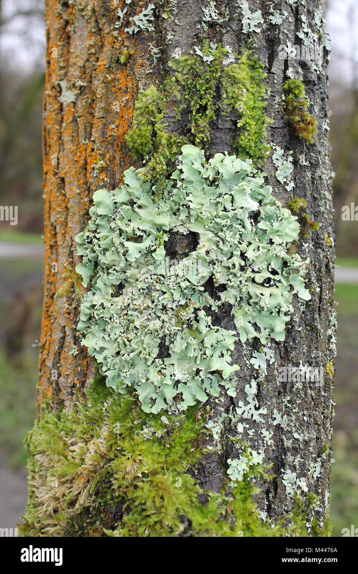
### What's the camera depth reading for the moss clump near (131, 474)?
8.9 inches

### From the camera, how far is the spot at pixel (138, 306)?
9.2 inches

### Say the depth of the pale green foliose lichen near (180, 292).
9.1 inches

